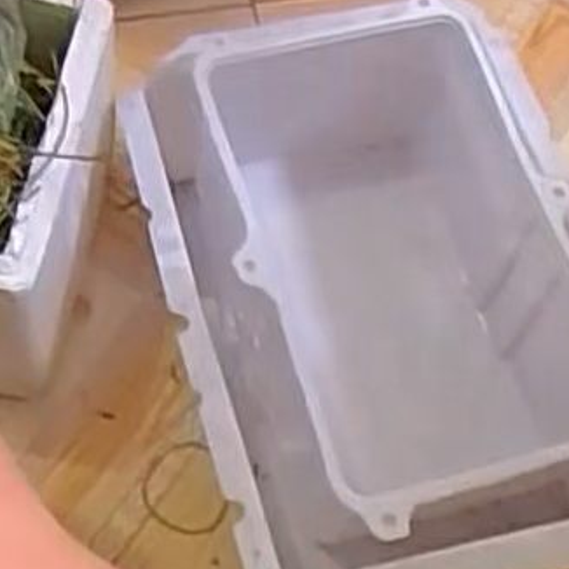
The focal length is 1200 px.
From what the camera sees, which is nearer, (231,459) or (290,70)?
(231,459)

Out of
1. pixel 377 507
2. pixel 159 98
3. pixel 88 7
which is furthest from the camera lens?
pixel 159 98

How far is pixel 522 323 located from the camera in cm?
82.8

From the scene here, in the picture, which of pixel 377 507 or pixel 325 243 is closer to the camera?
pixel 377 507

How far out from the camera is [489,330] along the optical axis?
0.845m

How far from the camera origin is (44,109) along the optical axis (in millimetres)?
700

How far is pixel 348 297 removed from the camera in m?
0.876

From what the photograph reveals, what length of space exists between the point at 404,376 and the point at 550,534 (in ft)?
0.645

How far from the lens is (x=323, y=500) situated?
78.8 cm

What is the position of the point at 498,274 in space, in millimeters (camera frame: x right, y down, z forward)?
(141, -7, 812)

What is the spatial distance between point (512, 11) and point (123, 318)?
16.38 inches

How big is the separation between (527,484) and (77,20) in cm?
40.5

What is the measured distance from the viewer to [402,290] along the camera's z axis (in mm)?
875

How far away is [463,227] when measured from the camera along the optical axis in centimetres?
88.1

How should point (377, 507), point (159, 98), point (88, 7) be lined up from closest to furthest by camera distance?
point (377, 507) → point (88, 7) → point (159, 98)

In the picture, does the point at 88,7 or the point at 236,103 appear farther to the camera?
the point at 236,103

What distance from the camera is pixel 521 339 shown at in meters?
0.839

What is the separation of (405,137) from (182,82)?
17.7 centimetres

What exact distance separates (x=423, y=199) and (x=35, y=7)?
0.321m

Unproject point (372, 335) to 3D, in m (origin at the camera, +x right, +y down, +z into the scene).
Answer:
(0.062, 0.036, 0.863)

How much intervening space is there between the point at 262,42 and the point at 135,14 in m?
0.224

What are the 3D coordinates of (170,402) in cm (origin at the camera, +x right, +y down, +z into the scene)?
(-7.7, 7.9, 80.8)

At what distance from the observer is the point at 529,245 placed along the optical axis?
30.91 inches
